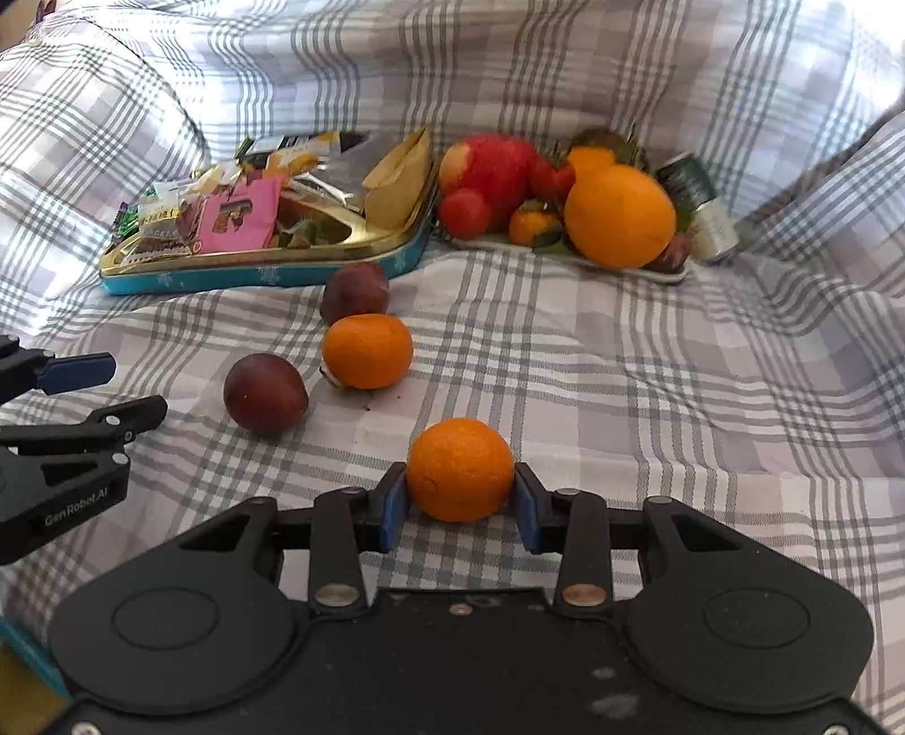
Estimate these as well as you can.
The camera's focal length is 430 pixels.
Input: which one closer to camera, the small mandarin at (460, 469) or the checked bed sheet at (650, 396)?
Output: the small mandarin
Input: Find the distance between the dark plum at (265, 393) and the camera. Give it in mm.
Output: 165 millimetres or so.
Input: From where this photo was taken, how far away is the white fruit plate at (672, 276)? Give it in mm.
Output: That's 261 millimetres.
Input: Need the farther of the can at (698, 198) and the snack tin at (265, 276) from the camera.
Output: The can is deeper.
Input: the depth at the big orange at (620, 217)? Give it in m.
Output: The camera is 0.226 metres from the big orange at (620, 217).
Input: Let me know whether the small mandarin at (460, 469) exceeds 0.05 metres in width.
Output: No
